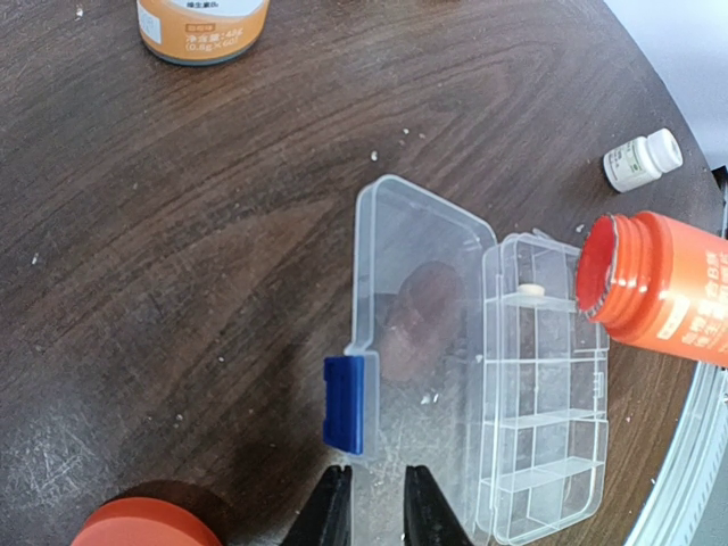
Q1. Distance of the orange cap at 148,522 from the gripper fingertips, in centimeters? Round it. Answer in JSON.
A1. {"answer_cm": 7}

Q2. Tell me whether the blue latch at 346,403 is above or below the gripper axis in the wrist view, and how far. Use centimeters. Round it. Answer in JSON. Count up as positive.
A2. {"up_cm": 2}

